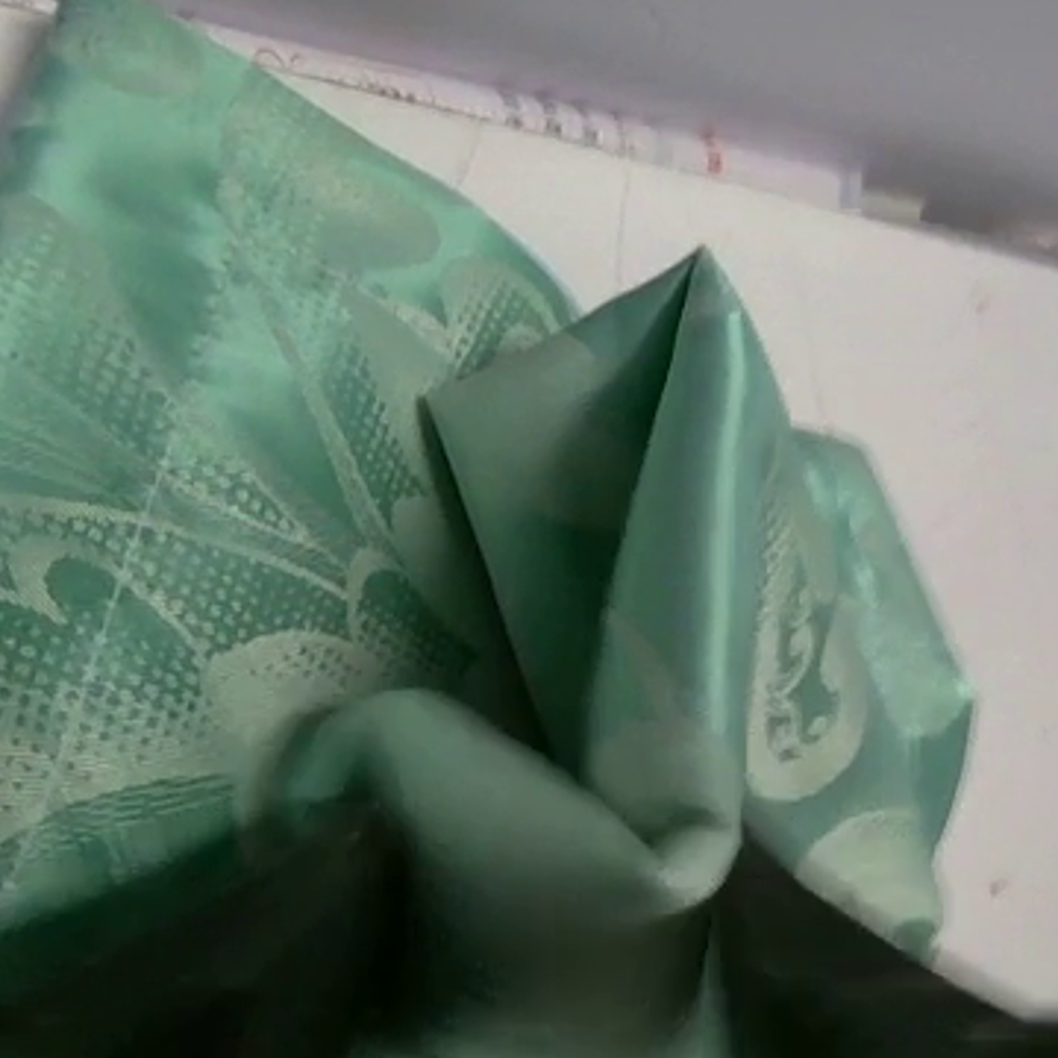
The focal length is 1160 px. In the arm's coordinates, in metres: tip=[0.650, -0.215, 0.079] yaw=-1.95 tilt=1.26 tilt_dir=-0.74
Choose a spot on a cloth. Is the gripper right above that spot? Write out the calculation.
Cloth: pixel (489, 642)
Spot straight below the gripper: (304, 841)
Offset right in the picture ≈ 0.006 m
Offset up in the picture ≈ 0.027 m
Picture right, in the arm's axes = (cos(yaw), sin(yaw)) = (cos(-1.95), sin(-1.95)) = (-0.370, -0.929)
Picture up, in the arm's axes = (-sin(yaw), cos(yaw)) = (0.929, -0.370)
Move = offset right × picture right + offset up × picture up = 0.006 × (-0.370, -0.929) + 0.027 × (0.929, -0.370) = (0.023, -0.016) m
New position = tip + move = (0.650, -0.215) + (0.023, -0.016) = (0.673, -0.231) m
Length of the move = √(0.023² + (-0.016)²) = 0.028 m
Lined up (within 0.02 m)? 0.028 ≥ 0.02, so no
